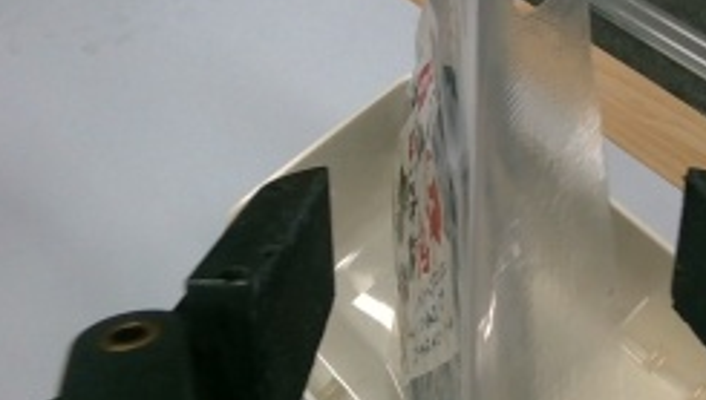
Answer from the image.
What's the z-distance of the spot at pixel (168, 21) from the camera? Approximately 46 cm
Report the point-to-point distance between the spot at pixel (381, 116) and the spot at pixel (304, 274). Approximately 21 cm
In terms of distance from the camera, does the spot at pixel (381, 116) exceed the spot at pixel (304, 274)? Yes
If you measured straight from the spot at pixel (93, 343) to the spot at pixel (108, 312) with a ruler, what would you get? Approximately 31 cm
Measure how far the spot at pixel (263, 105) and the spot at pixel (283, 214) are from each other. Approximately 33 cm
